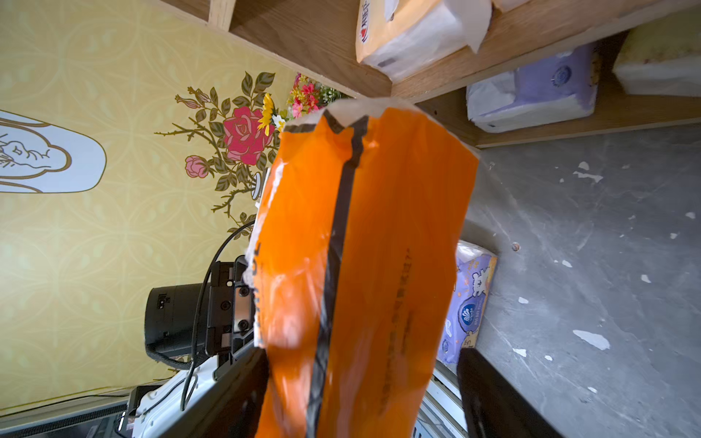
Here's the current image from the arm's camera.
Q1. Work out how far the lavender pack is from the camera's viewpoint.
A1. roughly 22.7 centimetres

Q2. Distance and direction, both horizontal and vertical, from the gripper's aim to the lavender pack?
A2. right: 15.7 centimetres, then up: 8.3 centimetres

